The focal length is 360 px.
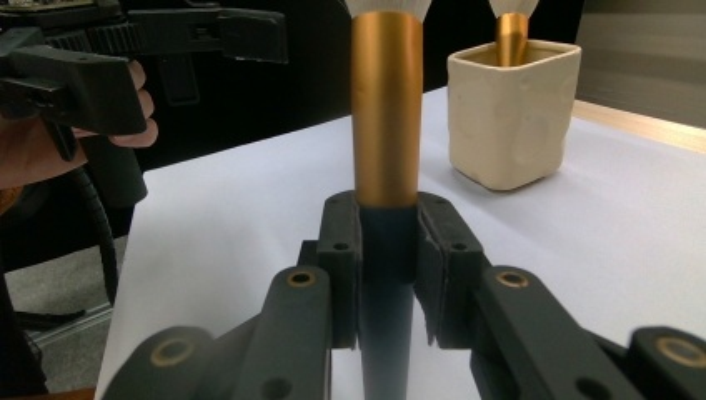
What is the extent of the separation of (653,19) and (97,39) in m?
1.581

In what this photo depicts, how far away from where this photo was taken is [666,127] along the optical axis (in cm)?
40.4

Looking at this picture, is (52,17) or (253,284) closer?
(52,17)

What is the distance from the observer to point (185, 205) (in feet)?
1.269

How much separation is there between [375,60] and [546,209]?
0.265m

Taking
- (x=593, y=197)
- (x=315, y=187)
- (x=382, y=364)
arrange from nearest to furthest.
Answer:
(x=382, y=364) < (x=593, y=197) < (x=315, y=187)

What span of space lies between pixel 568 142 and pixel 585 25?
52.42 inches

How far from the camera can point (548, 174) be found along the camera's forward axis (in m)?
0.318

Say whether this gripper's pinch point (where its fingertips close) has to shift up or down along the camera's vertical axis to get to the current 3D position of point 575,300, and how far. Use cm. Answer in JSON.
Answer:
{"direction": "down", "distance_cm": 5.3}

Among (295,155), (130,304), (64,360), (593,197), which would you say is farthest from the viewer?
(64,360)

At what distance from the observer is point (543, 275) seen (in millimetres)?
231

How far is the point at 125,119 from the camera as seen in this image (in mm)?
105

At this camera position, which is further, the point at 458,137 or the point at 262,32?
the point at 458,137

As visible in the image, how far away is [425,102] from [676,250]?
37.6cm

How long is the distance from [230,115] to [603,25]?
136.5cm

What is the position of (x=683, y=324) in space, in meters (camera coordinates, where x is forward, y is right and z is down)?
(0.189, 0.174, 0.066)

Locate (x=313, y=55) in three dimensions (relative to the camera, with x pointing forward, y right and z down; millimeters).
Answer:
(819, -87, -325)

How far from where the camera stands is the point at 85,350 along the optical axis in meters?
1.224

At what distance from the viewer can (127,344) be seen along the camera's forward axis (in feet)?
0.782

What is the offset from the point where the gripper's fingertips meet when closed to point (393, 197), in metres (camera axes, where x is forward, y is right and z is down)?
(-0.033, 0.000, -0.007)

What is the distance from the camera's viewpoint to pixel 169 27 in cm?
17.4

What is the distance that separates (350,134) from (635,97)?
1342mm

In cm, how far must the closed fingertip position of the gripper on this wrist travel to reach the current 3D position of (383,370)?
4.3

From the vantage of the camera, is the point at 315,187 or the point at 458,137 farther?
the point at 315,187

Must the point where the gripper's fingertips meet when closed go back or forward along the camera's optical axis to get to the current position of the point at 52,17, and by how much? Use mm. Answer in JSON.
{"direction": "forward", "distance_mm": 36}

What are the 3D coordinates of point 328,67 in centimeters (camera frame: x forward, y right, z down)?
(84.5, -5.5, -30.8)

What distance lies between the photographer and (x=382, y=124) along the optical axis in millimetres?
74
